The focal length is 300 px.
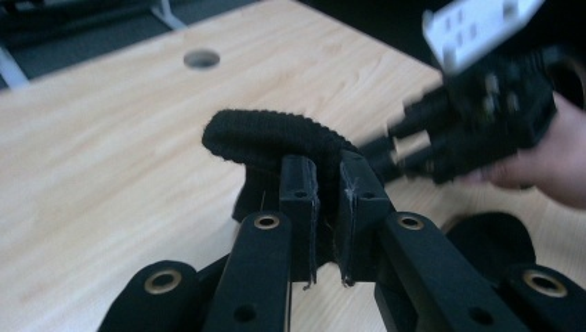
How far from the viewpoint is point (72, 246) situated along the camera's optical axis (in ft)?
0.779

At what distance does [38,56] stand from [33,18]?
20.4 centimetres

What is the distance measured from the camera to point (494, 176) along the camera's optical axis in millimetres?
220

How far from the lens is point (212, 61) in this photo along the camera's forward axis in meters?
0.415

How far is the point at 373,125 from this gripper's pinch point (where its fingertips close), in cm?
27.1

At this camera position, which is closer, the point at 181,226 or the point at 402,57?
the point at 181,226

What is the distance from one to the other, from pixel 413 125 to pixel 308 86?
198 millimetres

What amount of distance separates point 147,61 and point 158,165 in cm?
18.8

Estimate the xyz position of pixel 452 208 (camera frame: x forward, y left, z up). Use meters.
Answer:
(0.297, -0.159, -0.042)

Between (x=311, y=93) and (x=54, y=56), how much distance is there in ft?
5.307

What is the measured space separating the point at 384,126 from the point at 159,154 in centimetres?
25.6

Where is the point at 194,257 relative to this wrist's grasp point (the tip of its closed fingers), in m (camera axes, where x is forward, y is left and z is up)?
(0.128, 0.089, -0.066)

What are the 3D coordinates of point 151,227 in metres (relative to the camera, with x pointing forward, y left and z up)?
(0.254, 0.121, -0.052)

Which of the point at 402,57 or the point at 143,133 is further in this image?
the point at 402,57

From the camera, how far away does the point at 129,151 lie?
304 mm

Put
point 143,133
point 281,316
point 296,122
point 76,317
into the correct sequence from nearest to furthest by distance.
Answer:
1. point 281,316
2. point 296,122
3. point 76,317
4. point 143,133

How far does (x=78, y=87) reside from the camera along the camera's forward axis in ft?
1.174

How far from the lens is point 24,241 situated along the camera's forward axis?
23.7cm

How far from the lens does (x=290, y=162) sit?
0.097m

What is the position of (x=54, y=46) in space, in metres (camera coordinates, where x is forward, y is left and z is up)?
(1.476, 1.183, 0.595)

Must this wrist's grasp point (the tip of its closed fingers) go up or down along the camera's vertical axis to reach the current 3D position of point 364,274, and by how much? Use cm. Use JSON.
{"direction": "down", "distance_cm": 2.2}

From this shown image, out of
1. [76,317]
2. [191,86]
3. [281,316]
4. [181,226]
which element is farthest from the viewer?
[191,86]

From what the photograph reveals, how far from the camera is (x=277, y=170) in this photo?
0.353 ft

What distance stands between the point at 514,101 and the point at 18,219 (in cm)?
37.7

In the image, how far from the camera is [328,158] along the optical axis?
3.97 inches

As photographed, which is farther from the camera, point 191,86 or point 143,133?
point 191,86

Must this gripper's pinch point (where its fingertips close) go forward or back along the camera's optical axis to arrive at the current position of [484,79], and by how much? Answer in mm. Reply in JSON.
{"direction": "forward", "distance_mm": 75}
